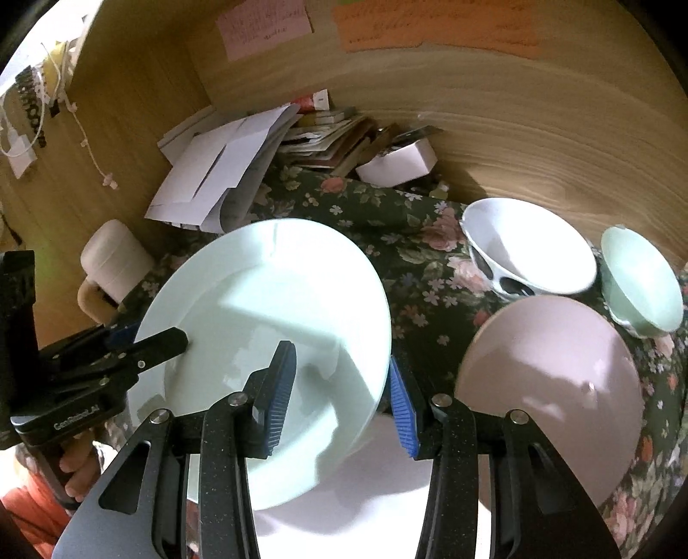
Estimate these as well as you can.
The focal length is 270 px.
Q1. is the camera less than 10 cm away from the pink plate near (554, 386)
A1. No.

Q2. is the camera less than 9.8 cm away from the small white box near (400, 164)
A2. No.

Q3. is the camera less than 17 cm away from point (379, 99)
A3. No.

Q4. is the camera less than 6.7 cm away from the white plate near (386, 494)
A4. No.

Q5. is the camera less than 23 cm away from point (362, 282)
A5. Yes.

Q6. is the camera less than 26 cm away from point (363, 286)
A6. Yes.

